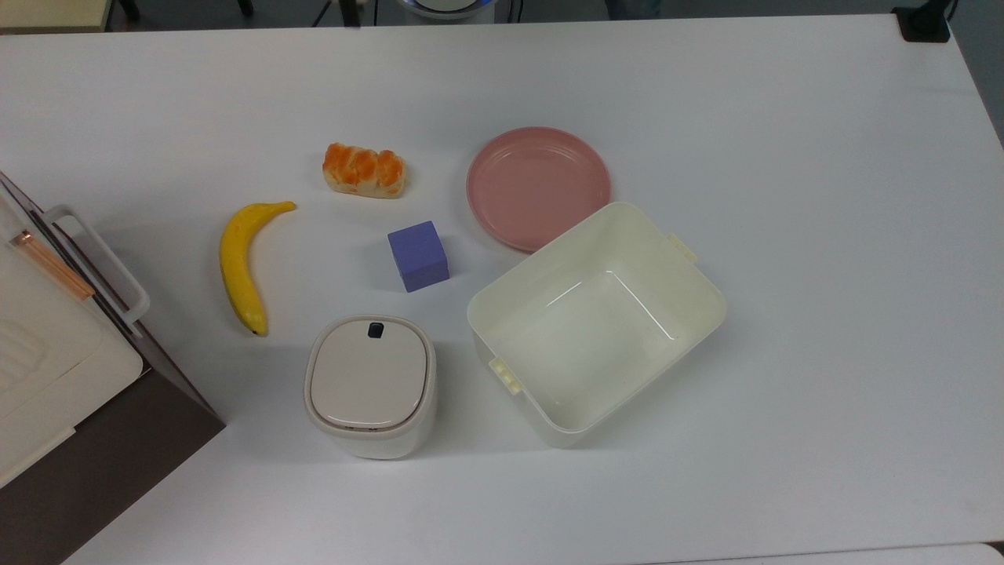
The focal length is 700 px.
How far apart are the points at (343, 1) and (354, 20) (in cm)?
2.0
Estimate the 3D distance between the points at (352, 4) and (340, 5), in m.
0.011
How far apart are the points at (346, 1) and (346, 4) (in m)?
0.002
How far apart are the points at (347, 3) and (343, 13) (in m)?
0.012
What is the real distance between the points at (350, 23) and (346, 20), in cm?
0.6
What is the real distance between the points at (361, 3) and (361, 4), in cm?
0.1
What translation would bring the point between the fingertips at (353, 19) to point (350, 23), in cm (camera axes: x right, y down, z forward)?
-0.2, 0.6, -0.5
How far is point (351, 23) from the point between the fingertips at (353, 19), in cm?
0.8
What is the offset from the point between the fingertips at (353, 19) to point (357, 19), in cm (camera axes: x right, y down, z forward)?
0.6, 0.4, -0.9
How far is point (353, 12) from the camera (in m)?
0.622
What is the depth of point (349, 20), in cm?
63.1
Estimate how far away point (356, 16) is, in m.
0.627
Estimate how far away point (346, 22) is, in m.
0.632
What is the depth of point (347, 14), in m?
0.625
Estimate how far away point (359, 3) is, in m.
0.618
